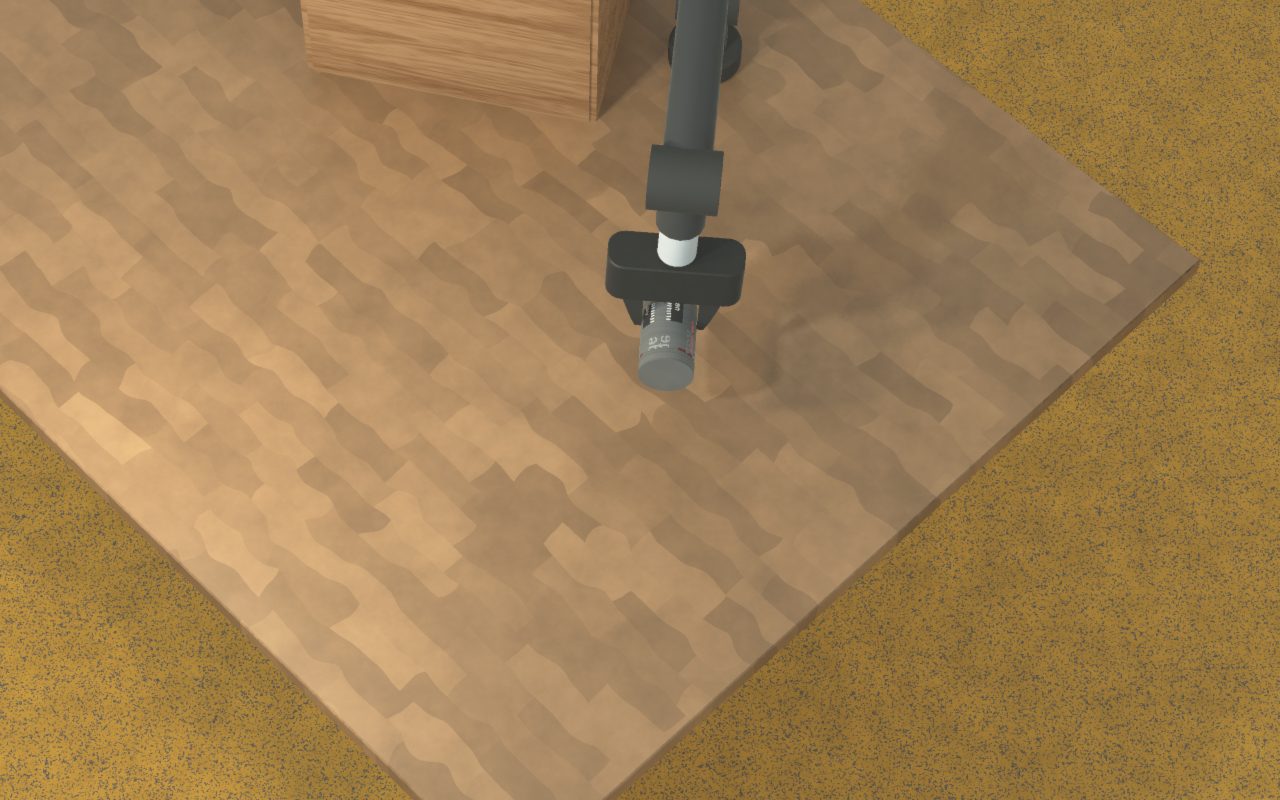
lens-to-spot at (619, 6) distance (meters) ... 3.6
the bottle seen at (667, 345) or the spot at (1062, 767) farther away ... spot at (1062, 767)
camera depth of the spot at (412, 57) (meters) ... 3.5
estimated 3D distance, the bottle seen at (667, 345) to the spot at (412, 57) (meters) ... 0.6
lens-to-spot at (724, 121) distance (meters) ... 3.6
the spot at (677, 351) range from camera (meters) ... 3.2
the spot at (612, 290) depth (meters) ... 3.2
